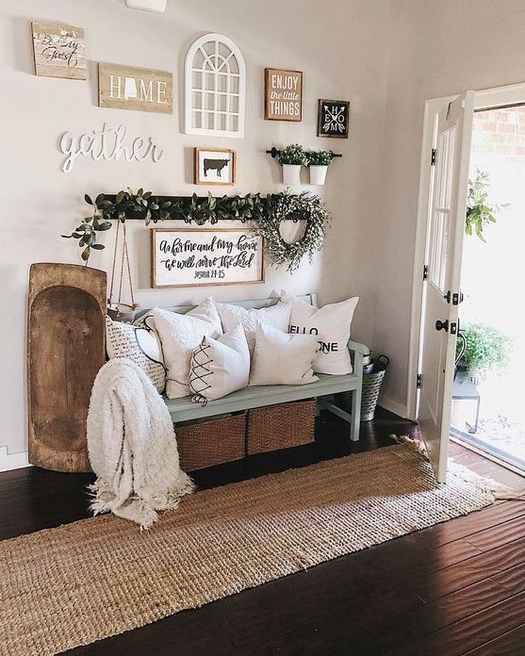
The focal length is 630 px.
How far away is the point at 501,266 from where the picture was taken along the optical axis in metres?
4.95

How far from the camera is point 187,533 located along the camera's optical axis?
108 inches

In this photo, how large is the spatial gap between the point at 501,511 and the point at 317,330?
1.43m

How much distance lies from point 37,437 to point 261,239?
5.69 ft

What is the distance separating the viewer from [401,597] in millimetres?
2389

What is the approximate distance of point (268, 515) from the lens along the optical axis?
2.91 metres

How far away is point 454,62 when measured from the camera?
3635mm

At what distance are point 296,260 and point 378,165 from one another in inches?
36.6

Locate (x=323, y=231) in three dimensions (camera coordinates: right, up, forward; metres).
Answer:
(0.39, 0.62, 4.04)

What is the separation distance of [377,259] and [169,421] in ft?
6.68

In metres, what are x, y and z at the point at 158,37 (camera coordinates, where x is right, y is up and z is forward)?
(-0.55, 1.55, 3.35)

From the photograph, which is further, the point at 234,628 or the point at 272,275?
the point at 272,275

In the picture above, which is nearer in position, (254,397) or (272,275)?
(254,397)

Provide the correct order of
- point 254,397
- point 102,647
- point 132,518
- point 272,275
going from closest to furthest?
point 102,647 → point 132,518 → point 254,397 → point 272,275

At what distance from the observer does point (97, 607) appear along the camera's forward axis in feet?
7.42

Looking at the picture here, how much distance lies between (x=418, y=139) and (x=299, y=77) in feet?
2.76

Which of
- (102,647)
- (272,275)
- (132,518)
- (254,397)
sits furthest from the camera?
(272,275)

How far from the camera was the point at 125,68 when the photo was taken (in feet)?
10.7

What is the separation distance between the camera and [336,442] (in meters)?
3.78

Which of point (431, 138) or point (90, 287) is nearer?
point (90, 287)

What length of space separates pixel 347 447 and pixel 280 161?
1770 mm

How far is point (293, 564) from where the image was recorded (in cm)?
256

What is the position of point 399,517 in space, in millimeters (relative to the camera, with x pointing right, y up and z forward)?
(635, -883, 2922)
